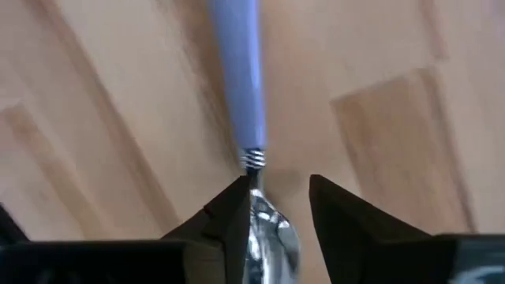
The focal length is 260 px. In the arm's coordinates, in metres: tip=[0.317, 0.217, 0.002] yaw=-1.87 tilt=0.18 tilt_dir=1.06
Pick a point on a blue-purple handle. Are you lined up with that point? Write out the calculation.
Blue-purple handle: at (235, 13)
Going straight down, the gripper lands at: (283, 179)
Offset right in the image ≈ -0.019 m
Offset up in the image ≈ 0.067 m
Image right, in the arm's axes = (cos(yaw), sin(yaw)) = (cos(-1.87), sin(-1.87)) = (-0.295, -0.956)
Image up, in the arm's axes = (-sin(yaw), cos(yaw)) = (0.956, -0.295)
Move = offset right · image right + offset up · image up = -0.019 · (-0.295, -0.956) + 0.067 · (0.956, -0.295) = (0.070, -0.002) m
Target = tip + move = (0.317, 0.217) + (0.070, -0.002) = (0.387, 0.215) m
Distance to move = √(0.070² + (-0.002)²) = 0.070 m
Lined up (within 0.02 m)? 0.070 ≥ 0.02, so no
